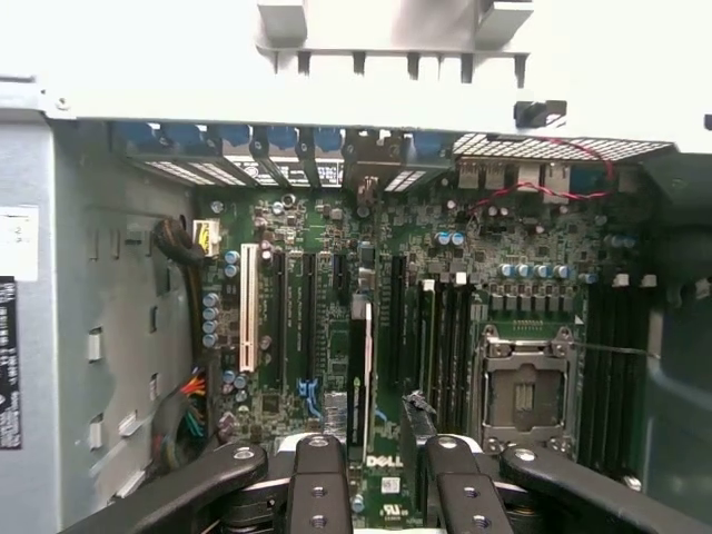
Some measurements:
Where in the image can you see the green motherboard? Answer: (335, 239)
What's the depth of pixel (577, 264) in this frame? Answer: Roughly 31.3 centimetres.
